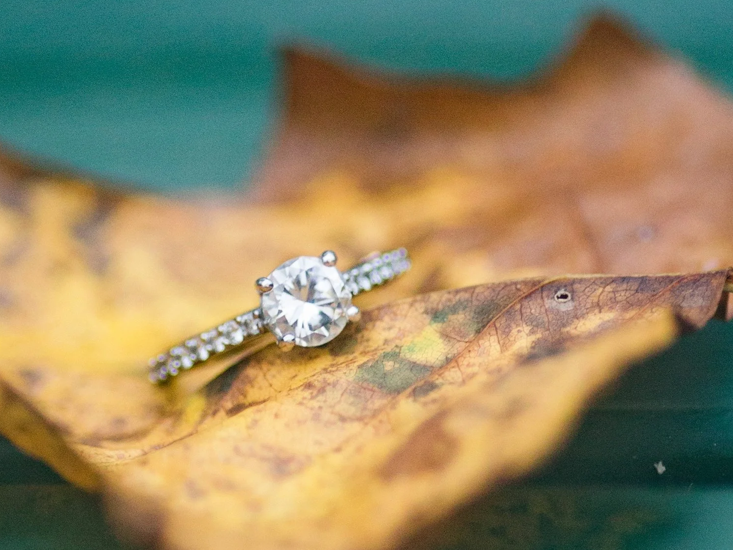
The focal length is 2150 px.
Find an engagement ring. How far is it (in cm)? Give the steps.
Location: (288, 308)
Edges: (148, 373), (407, 255)
Apparent size = √((407 - 148)² + (373 - 255)²) = 285 px
True size ≈ 1.9 cm
Distance = focal length × true size / apparent size = 2150 × 1.9 / 285 = 14.3 cm
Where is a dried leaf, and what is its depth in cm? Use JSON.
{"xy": [160, 274], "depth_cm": 15.6}
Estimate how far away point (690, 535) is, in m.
0.140
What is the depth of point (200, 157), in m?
0.189
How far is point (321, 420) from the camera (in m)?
0.136
